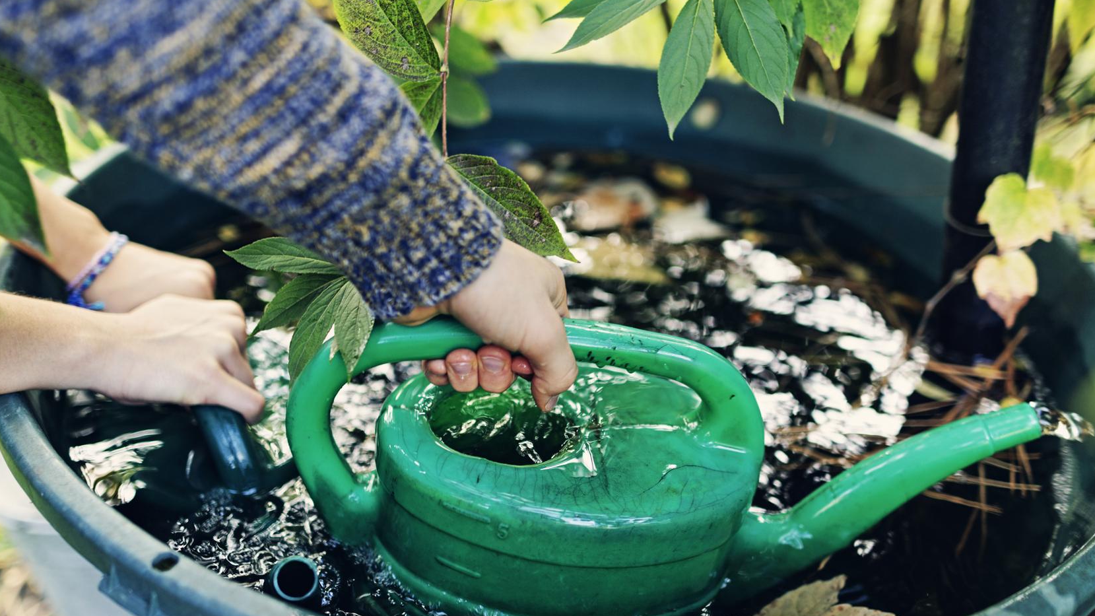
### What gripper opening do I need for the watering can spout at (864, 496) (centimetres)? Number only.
3.3

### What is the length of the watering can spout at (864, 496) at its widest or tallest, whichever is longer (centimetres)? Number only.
21.3

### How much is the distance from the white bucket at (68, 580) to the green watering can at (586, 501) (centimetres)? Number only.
52.4

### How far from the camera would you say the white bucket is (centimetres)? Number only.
93.5

